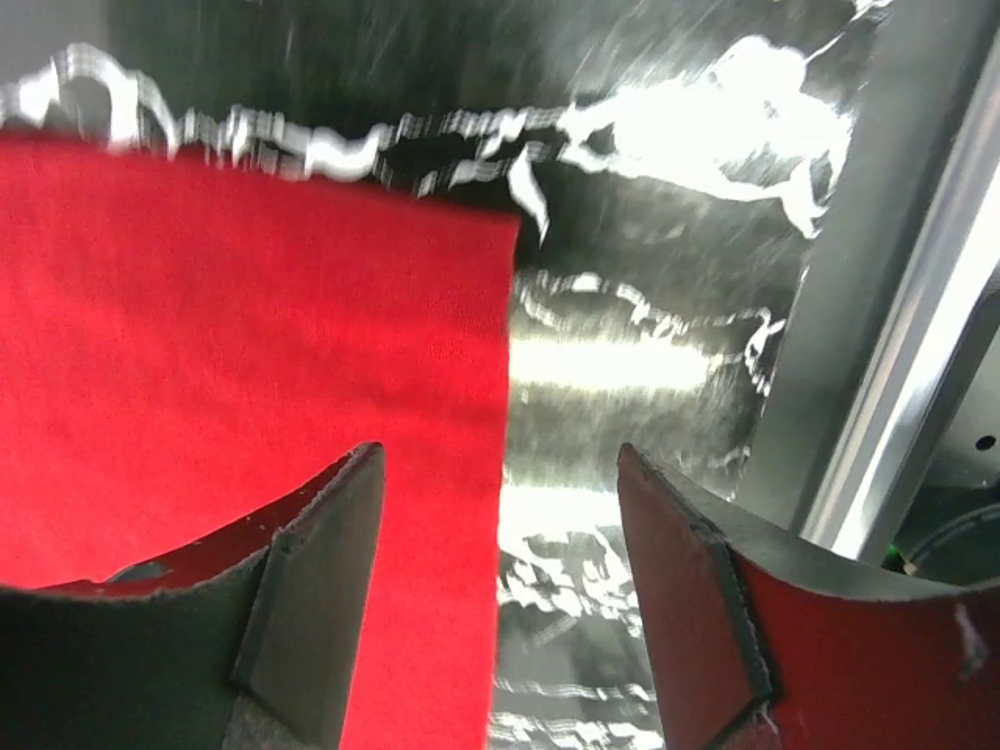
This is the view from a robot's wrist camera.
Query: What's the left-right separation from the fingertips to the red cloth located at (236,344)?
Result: 7.9 cm left
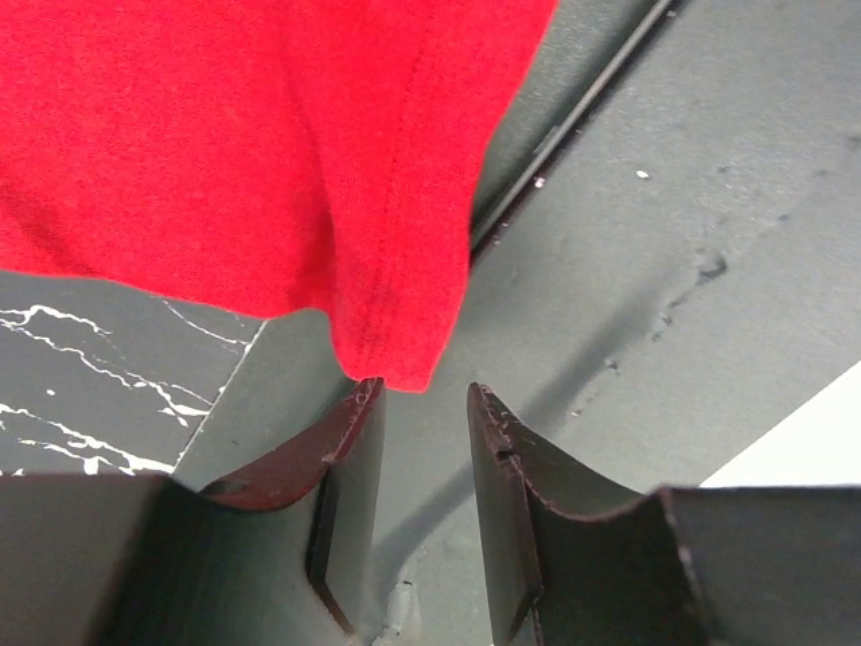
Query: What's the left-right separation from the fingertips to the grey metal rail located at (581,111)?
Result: 4.2 cm right
